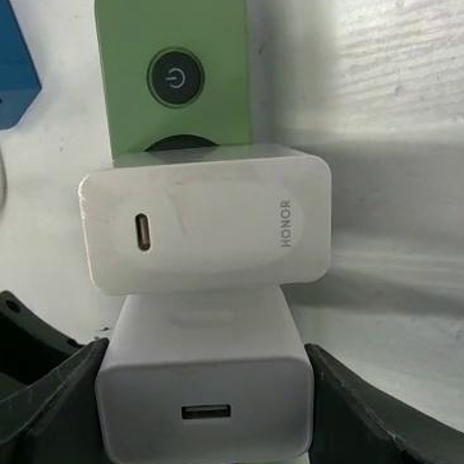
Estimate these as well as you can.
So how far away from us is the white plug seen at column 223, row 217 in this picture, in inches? Maybe 4.5 in.
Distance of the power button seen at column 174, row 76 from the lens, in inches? About 6.2 in.
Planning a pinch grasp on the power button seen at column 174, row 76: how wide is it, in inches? roughly 0.6 in
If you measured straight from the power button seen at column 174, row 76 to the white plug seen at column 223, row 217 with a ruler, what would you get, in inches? Looks like 2.7 in.
